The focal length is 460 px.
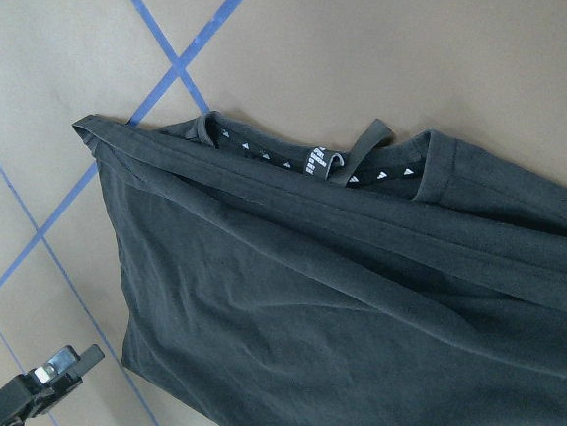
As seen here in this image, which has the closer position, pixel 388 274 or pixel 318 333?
pixel 388 274

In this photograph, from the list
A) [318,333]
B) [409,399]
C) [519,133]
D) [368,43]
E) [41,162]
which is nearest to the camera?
[519,133]

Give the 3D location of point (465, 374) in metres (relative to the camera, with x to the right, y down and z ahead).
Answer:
(0.129, 0.114, 0.327)

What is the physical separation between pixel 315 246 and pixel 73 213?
1.207 ft

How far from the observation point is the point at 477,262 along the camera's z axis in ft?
0.93

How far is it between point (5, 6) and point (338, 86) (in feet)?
1.37

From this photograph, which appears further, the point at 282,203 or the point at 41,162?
the point at 41,162

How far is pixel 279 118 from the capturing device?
1.102 ft

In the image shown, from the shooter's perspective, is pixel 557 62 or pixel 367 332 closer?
pixel 557 62

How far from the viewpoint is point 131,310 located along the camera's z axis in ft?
1.83

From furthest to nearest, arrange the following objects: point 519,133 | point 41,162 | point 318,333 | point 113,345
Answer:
point 113,345 > point 41,162 > point 318,333 > point 519,133

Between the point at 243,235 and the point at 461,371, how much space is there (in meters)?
0.19

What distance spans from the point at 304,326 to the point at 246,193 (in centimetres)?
12.9

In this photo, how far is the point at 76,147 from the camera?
512 mm

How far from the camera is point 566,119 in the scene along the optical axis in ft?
0.77

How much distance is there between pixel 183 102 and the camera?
0.39m

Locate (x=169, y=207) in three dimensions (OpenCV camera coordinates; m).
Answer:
(-0.111, -0.006, 0.446)

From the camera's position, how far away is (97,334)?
25.83 inches

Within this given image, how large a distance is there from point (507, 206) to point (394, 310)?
0.322 ft

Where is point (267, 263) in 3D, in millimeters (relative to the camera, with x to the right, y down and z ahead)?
(-14, 44, 400)

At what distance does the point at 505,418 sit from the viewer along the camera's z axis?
1.055 ft

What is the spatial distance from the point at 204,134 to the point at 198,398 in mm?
308

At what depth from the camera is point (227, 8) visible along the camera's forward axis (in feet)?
1.08
